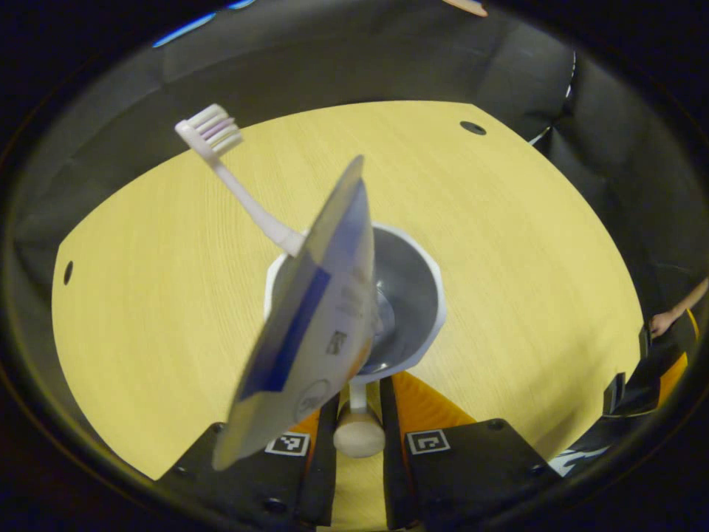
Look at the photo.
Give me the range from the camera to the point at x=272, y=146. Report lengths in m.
About 0.29 m.

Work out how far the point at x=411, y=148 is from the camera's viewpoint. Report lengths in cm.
About 30 cm.

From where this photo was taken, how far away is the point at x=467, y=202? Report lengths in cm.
About 26 cm.

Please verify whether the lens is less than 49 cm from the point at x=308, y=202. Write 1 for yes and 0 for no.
1

